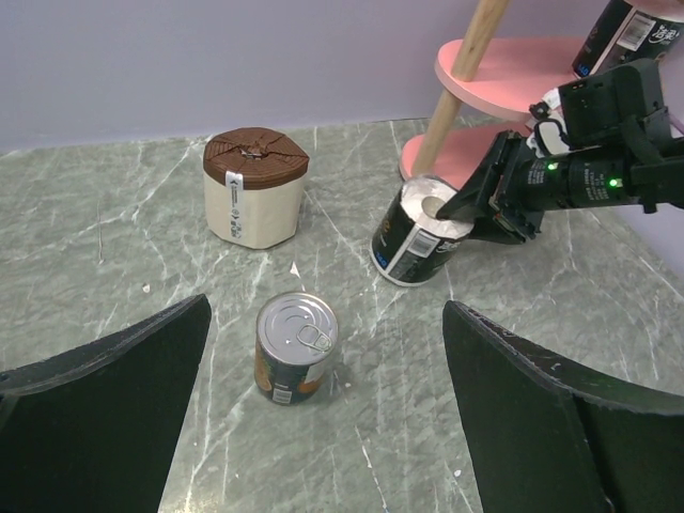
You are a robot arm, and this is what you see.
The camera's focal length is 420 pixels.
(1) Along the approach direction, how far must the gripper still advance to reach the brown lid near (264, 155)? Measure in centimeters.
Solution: 32.3 cm in the pointing direction.
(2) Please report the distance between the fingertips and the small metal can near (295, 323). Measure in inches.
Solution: Something like 9.1 in.
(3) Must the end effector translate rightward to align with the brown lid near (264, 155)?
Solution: No
